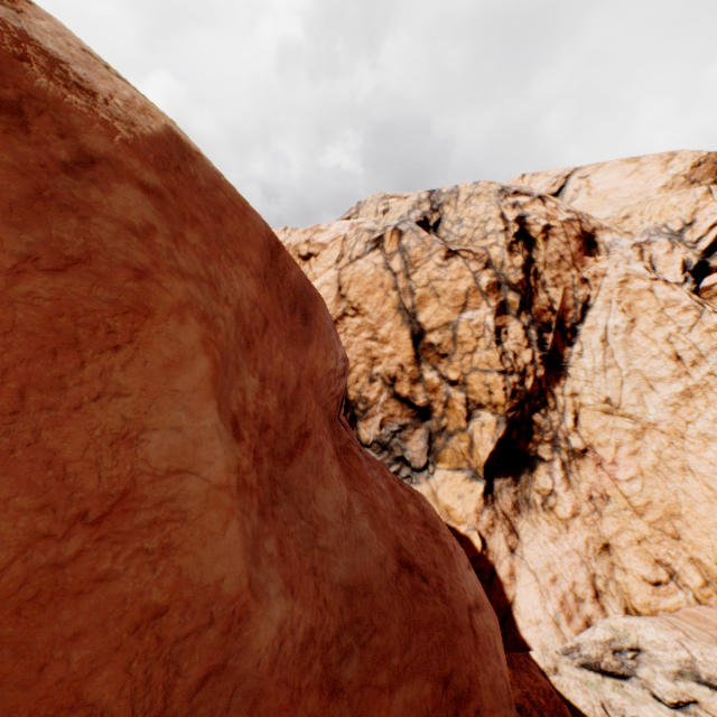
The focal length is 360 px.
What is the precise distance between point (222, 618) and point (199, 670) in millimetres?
197

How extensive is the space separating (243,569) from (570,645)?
16698 millimetres

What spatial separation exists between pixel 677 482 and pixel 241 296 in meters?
23.1

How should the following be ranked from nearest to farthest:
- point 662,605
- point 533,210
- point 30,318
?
point 30,318
point 662,605
point 533,210

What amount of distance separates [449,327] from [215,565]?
62.6ft

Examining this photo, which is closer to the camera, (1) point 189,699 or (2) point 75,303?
(2) point 75,303

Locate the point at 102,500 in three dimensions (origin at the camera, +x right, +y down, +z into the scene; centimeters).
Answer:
(-92, 51, 129)

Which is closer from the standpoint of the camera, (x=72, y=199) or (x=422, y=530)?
(x=72, y=199)

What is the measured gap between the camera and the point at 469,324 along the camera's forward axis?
19.4 metres

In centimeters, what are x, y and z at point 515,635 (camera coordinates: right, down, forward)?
(614, 1082, 1398)

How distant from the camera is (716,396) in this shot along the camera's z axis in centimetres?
1864

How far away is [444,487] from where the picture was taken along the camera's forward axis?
62.6 feet

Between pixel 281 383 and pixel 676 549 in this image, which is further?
pixel 676 549

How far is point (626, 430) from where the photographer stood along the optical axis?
18766 mm

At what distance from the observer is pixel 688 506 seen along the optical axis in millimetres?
16812

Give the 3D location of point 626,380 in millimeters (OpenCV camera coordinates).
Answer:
(14711, 1198, 19656)

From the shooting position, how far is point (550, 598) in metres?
15.0

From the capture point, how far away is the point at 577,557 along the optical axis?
16.2 metres

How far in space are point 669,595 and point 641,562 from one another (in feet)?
4.61

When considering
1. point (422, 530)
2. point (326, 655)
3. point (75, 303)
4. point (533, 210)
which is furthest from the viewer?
point (533, 210)

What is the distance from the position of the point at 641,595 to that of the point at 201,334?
851 inches

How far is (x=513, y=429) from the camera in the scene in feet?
61.3

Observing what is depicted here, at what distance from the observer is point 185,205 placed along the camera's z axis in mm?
1985
